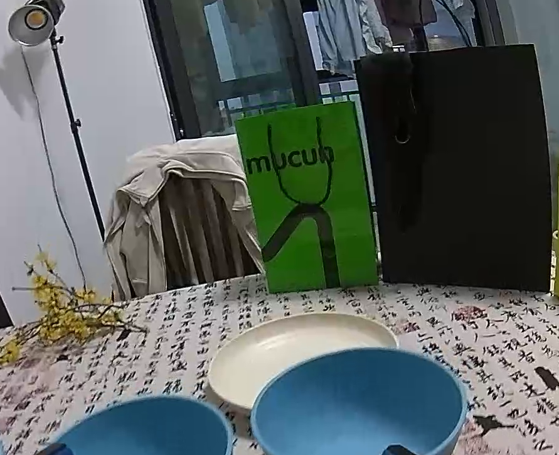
Depth comparison of the surface at 281,343 and the surface at 175,425: the farther is the surface at 281,343.
Depth comparison of the surface at 36,110 and the surface at 533,308: the farther is the surface at 36,110.
Depth comparison of the surface at 26,408 and the surface at 117,232: the farther is the surface at 117,232.
